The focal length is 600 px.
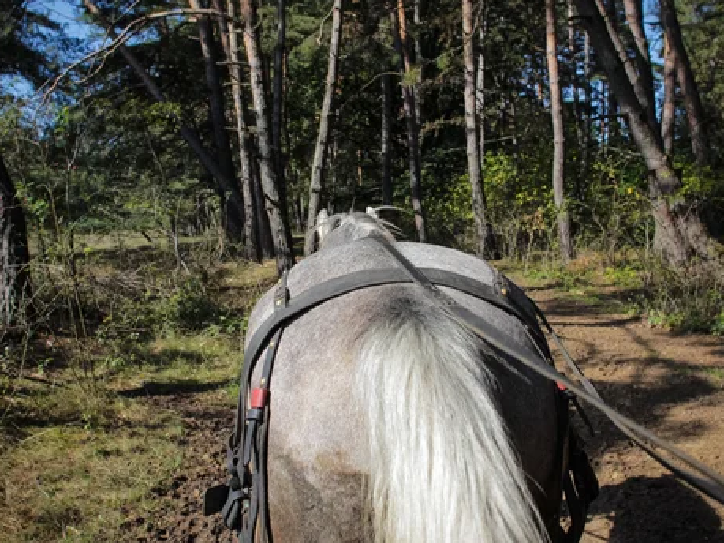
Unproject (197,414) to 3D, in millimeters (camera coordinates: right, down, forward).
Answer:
(-1504, 1309, 5467)

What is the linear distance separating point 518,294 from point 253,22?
615 cm

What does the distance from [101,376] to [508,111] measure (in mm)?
22041

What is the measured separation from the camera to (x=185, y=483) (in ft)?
13.9

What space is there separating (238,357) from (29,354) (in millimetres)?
2172

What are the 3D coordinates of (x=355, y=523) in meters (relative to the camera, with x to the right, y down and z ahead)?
(-0.02, 0.67, 1.58)

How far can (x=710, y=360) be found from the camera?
6070 mm

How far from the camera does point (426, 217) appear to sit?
17.1 meters

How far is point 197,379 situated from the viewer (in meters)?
6.38

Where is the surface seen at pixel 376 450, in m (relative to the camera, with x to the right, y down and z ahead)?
(0.04, 0.45, 1.49)

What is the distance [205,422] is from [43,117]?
348 centimetres

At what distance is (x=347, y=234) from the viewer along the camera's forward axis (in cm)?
275

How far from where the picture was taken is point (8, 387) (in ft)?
17.1

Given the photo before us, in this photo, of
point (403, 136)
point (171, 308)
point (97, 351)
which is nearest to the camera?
point (97, 351)

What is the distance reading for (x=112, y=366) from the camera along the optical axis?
6027 millimetres

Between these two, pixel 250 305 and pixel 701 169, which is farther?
pixel 250 305

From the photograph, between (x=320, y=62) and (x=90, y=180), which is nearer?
(x=90, y=180)

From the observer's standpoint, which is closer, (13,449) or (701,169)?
(13,449)

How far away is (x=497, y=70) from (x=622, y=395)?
17.9m

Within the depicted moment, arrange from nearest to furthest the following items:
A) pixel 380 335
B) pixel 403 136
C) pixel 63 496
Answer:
pixel 380 335, pixel 63 496, pixel 403 136

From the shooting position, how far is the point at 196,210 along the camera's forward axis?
30.5 ft

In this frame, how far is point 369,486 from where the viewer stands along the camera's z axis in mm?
1521

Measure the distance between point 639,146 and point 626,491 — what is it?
4825 mm
